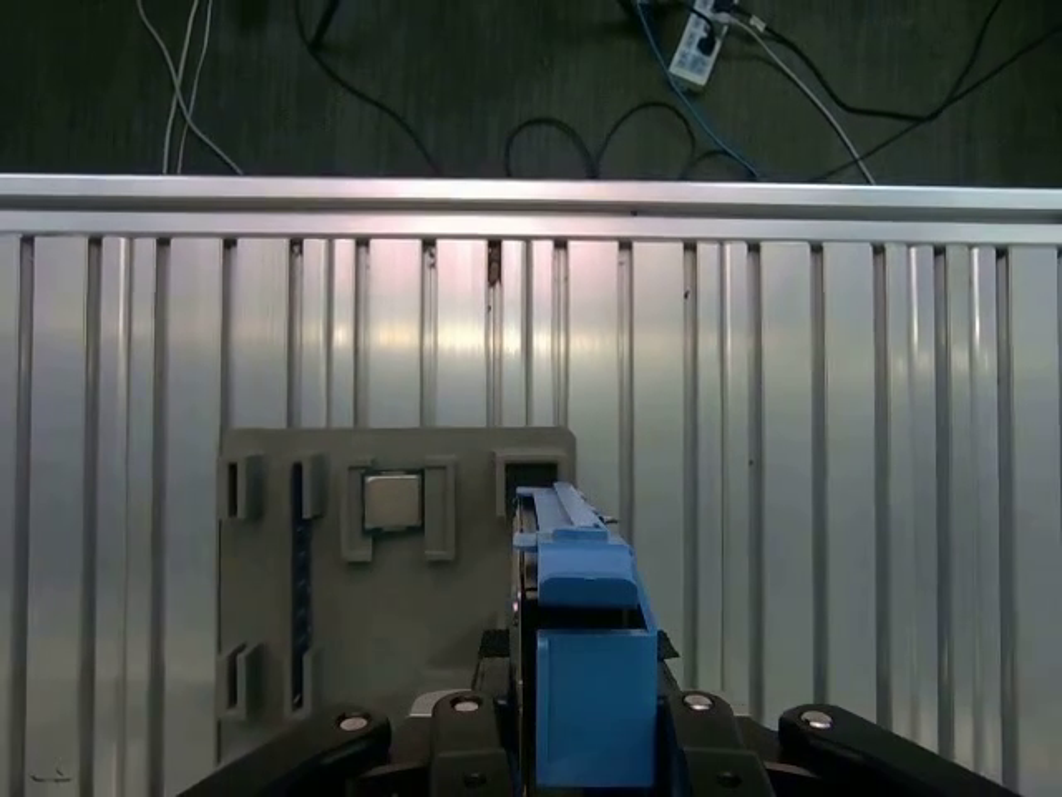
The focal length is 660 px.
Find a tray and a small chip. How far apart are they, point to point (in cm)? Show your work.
Tray: at (267, 567), depth ≈ 38.2 cm
Small chip: at (394, 500), depth ≈ 37.7 cm
Offset in the image plane ≈ 8.5 cm
Depth offset = 38.2 - 37.7 = 0.5 cm
Straight-line distance = √(offset in the image plane² + depth offset²) = √(8.5² + 0.5²) = 8.5 cm
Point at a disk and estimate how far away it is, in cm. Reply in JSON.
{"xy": [573, 638], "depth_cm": 11.3}
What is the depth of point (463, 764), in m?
0.091
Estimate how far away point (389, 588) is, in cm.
38.4
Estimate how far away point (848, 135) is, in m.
1.291
